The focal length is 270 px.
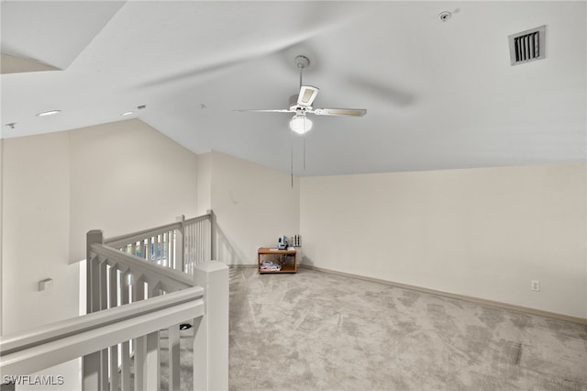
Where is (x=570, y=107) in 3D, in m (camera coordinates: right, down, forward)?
(2.27, -0.72, 2.25)

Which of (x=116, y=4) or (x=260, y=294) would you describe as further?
(x=260, y=294)

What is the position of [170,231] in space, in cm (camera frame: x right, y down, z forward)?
(-119, 35, 265)

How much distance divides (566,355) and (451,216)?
1824mm

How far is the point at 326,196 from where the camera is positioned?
5191 millimetres

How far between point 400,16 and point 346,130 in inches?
65.6

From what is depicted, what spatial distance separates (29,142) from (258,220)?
11.6 feet

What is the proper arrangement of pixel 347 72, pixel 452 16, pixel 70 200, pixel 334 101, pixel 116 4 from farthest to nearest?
pixel 70 200
pixel 334 101
pixel 347 72
pixel 452 16
pixel 116 4

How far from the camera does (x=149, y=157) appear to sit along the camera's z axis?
17.2 feet

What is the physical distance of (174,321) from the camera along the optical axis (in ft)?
2.70

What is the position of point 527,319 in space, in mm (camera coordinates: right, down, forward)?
(2703, 1434, 3172)

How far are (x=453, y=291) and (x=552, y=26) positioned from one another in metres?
3.28

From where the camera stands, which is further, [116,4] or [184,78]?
[184,78]

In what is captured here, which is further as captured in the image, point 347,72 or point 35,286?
point 35,286

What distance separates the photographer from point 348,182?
491 centimetres

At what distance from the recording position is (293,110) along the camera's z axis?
229 cm

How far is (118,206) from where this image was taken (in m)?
4.81

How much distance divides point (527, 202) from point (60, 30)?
178 inches

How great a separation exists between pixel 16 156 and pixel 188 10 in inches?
135

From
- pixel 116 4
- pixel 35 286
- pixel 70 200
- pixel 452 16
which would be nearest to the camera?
pixel 116 4

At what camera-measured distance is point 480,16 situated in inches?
67.0

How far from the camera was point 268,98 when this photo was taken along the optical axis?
310cm

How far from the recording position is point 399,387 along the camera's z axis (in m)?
2.05
